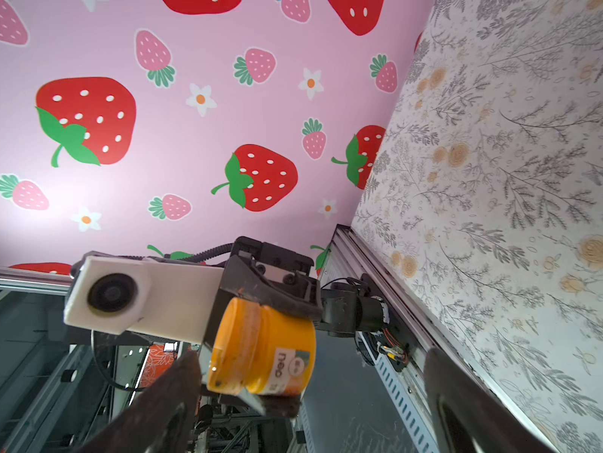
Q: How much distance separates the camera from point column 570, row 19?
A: ~29.6 centimetres
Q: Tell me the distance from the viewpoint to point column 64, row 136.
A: ~54.9 centimetres
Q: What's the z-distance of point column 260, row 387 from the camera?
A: ~9.2 centimetres
